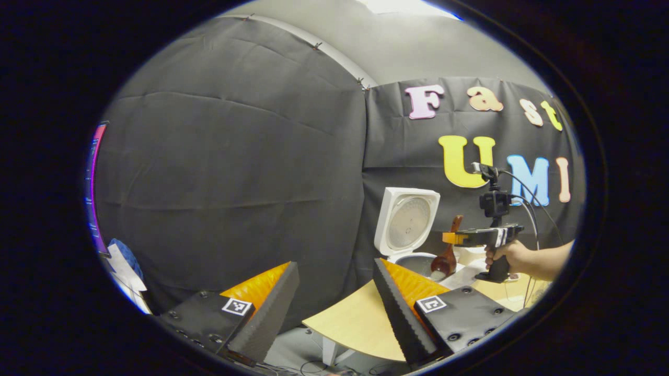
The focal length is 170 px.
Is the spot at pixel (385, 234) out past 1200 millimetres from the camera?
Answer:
No
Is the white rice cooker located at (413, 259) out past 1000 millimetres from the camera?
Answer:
No
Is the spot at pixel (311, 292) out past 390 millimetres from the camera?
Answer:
Yes
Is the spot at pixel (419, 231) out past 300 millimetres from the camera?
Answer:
Yes
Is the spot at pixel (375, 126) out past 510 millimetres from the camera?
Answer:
Yes
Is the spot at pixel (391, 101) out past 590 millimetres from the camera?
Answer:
Yes
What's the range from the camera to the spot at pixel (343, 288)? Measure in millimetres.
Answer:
1053 millimetres
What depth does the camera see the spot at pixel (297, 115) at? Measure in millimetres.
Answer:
666 millimetres
